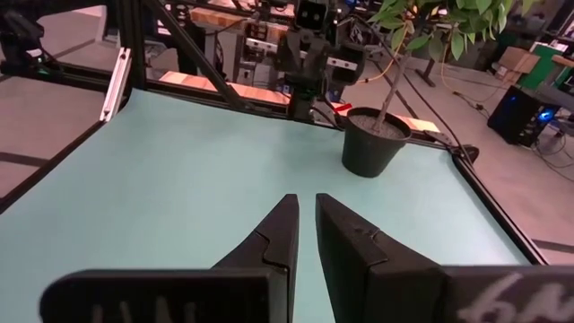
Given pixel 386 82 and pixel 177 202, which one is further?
pixel 386 82

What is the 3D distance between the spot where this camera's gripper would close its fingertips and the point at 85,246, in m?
0.332

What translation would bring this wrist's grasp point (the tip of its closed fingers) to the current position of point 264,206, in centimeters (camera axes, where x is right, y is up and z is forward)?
(-4.2, -5.1, 32.0)

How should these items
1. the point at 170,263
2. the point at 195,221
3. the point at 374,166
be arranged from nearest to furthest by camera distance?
the point at 170,263, the point at 195,221, the point at 374,166

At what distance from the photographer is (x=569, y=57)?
2.933 metres

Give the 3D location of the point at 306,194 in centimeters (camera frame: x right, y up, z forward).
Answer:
(3.3, -5.6, 46.8)

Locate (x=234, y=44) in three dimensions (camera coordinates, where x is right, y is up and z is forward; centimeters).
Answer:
(-27.9, 62.7, 159.0)

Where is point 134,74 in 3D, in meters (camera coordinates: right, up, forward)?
(-0.314, 0.174, 0.600)

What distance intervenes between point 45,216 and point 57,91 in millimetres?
360

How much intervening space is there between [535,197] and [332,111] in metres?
2.378

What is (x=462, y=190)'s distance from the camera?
21.94 inches

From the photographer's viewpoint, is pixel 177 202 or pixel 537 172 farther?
pixel 537 172

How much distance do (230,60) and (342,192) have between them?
1.413 metres

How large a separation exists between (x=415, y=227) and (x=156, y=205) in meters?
0.384

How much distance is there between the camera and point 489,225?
19.24 inches

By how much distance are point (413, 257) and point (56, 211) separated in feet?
1.420

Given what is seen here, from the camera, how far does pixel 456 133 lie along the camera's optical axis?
286.3 cm

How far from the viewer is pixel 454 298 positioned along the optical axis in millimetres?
35

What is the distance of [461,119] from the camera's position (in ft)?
10.413

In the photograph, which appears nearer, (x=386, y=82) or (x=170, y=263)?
(x=170, y=263)

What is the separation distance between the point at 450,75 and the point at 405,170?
4788 millimetres

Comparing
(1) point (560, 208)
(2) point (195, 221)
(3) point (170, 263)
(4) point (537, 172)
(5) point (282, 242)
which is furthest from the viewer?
(4) point (537, 172)

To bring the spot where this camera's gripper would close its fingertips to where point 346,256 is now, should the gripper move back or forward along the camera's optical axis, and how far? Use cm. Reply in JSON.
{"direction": "back", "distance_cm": 3.9}

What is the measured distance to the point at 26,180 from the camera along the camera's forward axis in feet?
1.262

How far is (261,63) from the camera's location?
0.462 m

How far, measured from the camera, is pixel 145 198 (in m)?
0.399

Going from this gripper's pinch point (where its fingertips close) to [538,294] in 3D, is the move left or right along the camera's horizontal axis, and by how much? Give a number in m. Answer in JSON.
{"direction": "right", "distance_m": 0.020}
